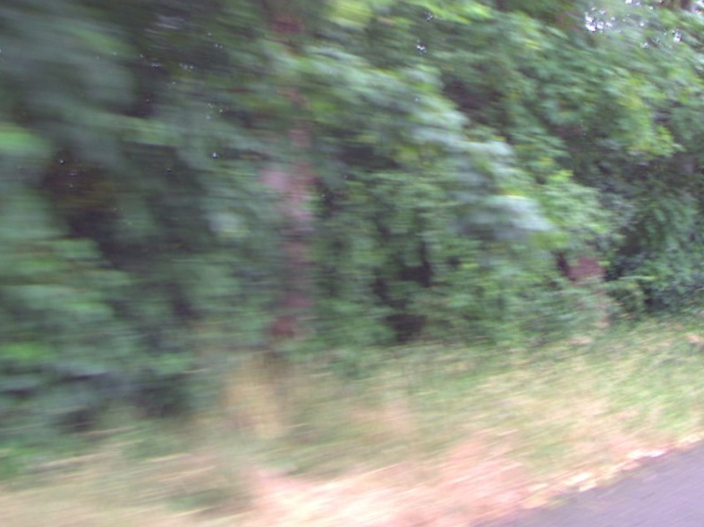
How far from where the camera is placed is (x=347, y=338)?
6.60 metres

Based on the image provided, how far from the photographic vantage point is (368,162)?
742 cm

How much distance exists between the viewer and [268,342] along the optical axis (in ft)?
21.3

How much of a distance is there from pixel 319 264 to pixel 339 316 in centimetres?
98

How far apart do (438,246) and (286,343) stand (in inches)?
73.4

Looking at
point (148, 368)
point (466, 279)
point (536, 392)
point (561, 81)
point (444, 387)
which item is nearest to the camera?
point (148, 368)

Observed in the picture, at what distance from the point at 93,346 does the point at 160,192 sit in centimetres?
103

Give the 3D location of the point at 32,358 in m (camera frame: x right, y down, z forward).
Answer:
(-1.69, 0.49, 4.55)

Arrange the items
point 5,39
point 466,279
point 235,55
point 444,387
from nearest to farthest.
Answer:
1. point 5,39
2. point 235,55
3. point 444,387
4. point 466,279

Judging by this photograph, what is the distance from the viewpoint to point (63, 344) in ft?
15.8

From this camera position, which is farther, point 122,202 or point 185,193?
point 185,193

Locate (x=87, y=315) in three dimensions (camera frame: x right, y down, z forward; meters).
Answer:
(-1.62, 0.31, 5.31)

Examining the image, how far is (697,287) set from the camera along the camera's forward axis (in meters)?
12.2

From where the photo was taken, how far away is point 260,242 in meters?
6.11

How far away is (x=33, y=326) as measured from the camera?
191 inches

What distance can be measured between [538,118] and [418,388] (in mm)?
2931

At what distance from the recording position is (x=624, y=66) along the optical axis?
8.91 metres

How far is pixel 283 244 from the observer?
6.84 m

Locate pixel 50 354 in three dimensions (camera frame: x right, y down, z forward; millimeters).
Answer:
(-1648, 481, 4703)

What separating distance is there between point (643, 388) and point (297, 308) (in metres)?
3.06

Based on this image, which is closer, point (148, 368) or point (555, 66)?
point (148, 368)

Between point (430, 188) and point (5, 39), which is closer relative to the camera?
point (5, 39)

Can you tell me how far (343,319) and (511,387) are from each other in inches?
49.9
